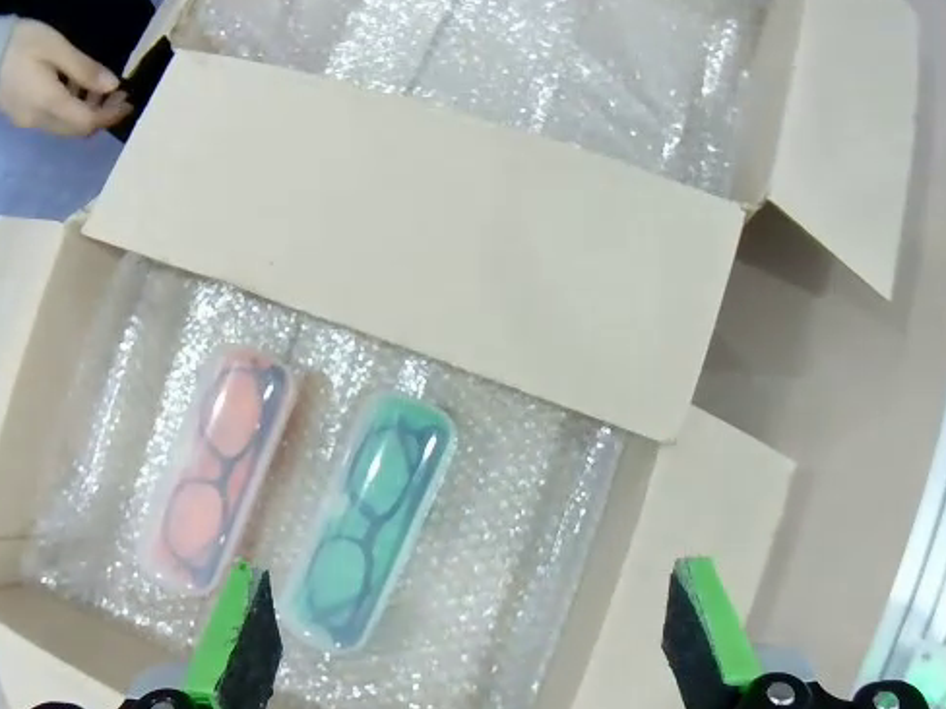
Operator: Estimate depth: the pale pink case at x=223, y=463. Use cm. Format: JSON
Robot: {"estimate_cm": 43.8}
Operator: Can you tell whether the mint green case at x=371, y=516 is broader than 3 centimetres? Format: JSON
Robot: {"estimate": true}
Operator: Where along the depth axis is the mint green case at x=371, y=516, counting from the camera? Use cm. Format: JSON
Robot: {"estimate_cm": 39.8}
